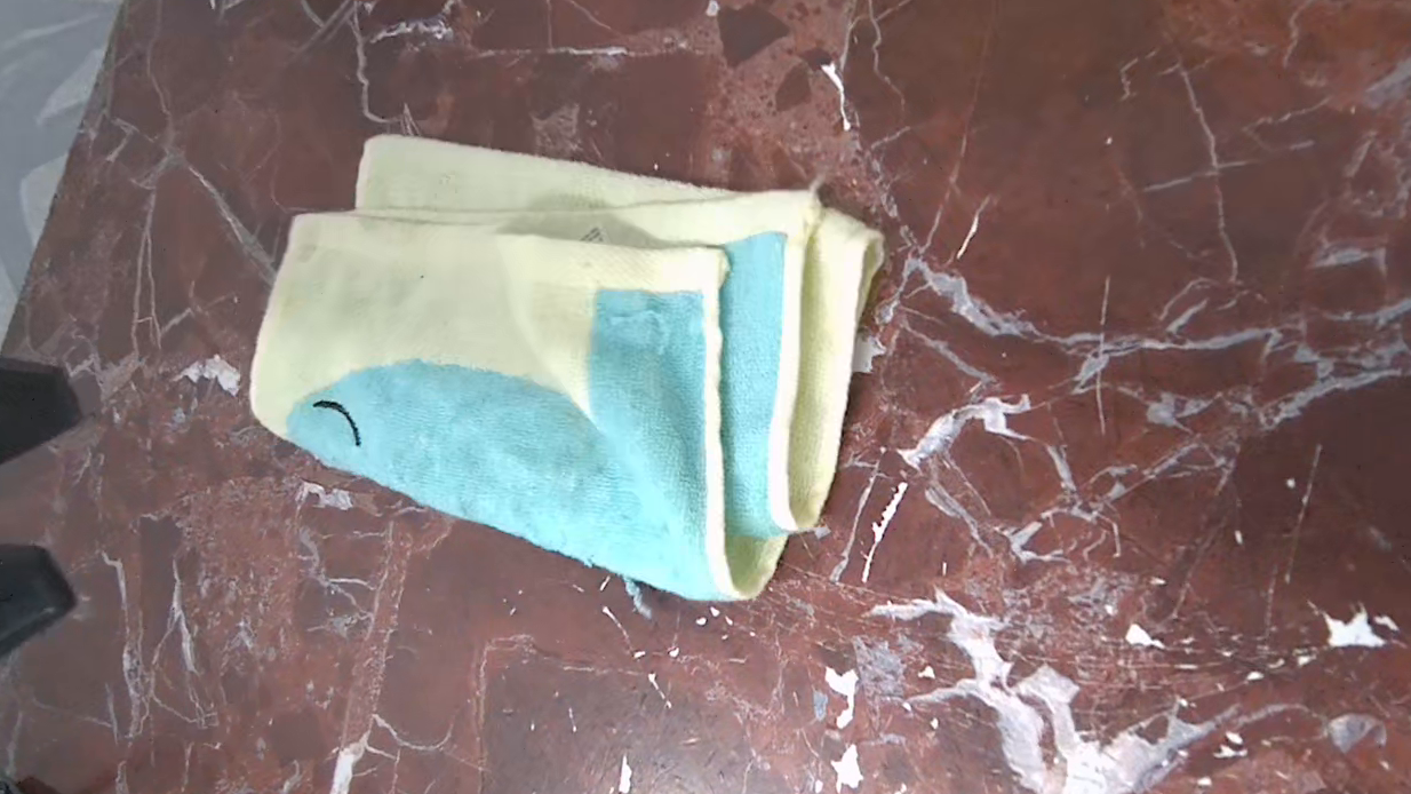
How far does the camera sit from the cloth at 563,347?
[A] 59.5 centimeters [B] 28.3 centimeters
[B]
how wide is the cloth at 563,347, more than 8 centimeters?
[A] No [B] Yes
[B]
